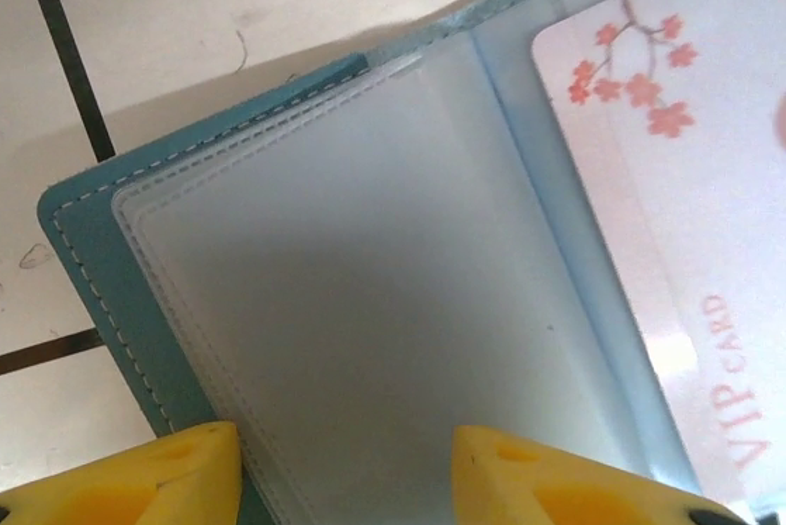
**Question:** In the gripper's camera frame: up or down to point at the pale pink card?
**Answer:** up

